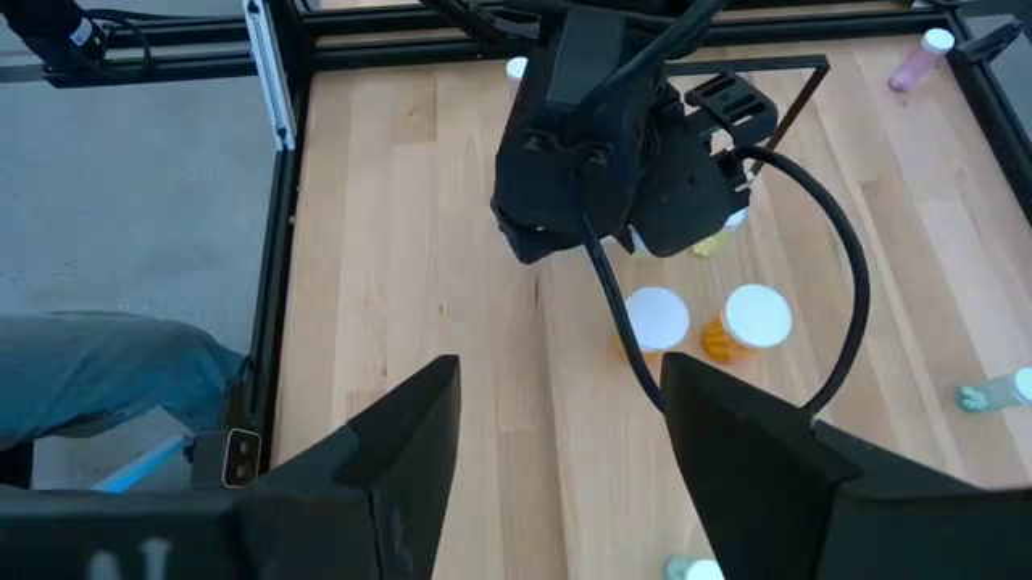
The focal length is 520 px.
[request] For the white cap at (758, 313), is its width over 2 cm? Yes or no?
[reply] Yes
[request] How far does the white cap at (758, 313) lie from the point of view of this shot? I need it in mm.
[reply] 355 mm
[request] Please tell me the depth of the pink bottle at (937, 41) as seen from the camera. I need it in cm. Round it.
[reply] 51 cm
